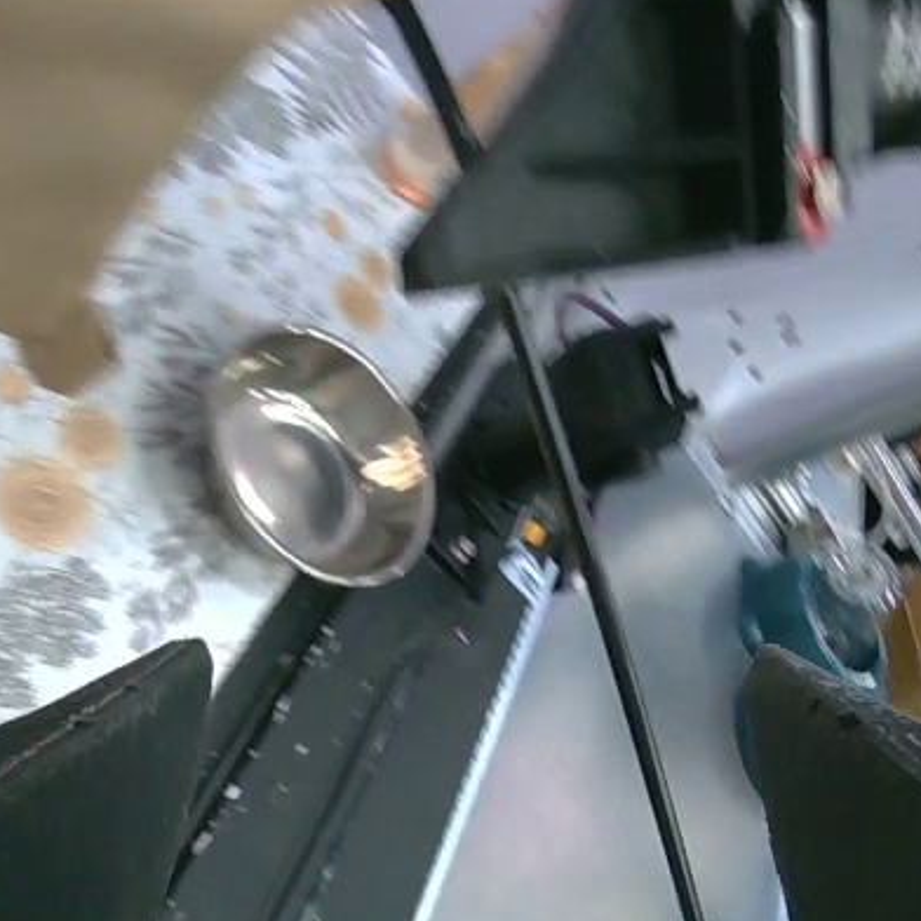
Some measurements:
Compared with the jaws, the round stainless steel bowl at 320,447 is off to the left.
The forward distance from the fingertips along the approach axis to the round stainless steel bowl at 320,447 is 28.6cm.
